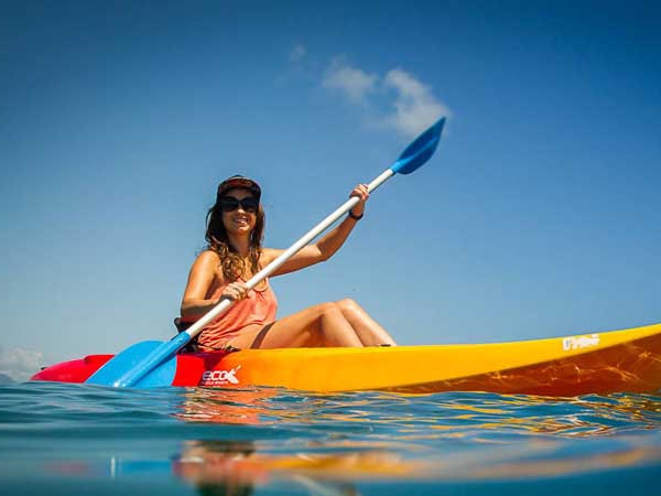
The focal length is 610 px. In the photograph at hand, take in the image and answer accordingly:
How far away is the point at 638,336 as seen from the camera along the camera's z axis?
10.7ft

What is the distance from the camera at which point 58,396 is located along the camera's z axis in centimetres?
320

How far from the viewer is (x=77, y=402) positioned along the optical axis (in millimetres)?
2900

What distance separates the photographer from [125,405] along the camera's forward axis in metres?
2.81

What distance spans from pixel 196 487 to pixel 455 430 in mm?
1220

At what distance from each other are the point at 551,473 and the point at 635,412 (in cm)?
181

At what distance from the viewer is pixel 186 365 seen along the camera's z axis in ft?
13.9

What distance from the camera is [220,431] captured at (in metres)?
1.97

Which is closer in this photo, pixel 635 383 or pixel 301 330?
pixel 635 383

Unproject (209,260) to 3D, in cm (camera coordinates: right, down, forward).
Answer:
(-90, 10, 457)

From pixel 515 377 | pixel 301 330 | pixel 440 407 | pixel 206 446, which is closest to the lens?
pixel 206 446

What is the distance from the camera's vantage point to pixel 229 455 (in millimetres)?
1549

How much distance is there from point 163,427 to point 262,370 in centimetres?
193

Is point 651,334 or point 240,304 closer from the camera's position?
point 651,334

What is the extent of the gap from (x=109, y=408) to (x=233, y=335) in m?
2.00

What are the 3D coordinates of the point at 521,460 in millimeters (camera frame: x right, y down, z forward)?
(470, 522, 1481)

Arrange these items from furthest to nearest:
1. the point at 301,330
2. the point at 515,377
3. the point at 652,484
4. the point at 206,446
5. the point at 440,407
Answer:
the point at 301,330 > the point at 515,377 > the point at 440,407 > the point at 206,446 > the point at 652,484

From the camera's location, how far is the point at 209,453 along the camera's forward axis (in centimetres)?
158

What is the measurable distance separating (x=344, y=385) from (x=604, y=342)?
152 cm

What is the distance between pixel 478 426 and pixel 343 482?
123cm

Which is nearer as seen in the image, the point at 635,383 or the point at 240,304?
the point at 635,383

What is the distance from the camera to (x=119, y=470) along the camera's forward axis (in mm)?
1374

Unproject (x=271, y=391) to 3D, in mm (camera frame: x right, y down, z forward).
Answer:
(-346, 846, 3573)
